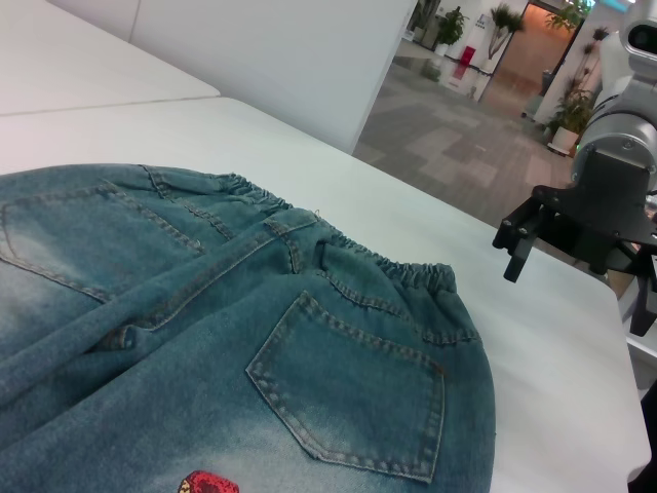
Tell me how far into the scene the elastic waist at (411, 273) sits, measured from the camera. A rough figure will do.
Around 50cm.

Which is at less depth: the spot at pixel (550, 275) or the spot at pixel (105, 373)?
The spot at pixel (105, 373).

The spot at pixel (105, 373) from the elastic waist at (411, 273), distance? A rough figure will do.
Around 27cm.

